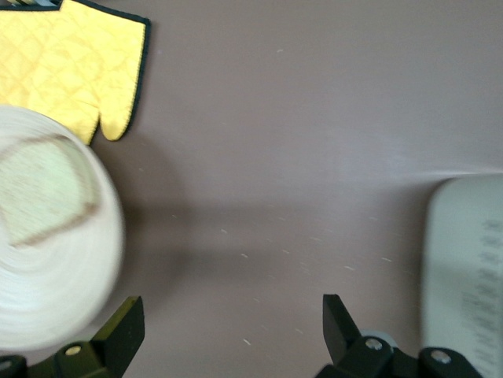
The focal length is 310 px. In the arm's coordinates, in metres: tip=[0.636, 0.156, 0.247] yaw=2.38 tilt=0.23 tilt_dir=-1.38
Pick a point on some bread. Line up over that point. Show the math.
Bread: at (49, 189)
Where the gripper would land: (278, 236)
Gap right in the picture ≈ -0.323 m
Gap up in the picture ≈ 0.069 m
Picture right, in the arm's axes = (cos(yaw), sin(yaw)) = (cos(2.38), sin(2.38)) = (-0.724, 0.690)
Picture up, in the arm's axes = (-sin(yaw), cos(yaw)) = (-0.690, -0.724)
Move = gap right * picture right + gap up * picture up = -0.323 * (-0.724, 0.690) + 0.069 * (-0.690, -0.724) = (0.186, -0.273) m
Goal = tip + move = (0.636, 0.156) + (0.186, -0.273) = (0.822, -0.117) m
Distance to move = sqrt(0.186^2 + (-0.273)^2) = 0.330 m
Lined up before moving (within 0.02 m)? 0.330 >= 0.02, so no
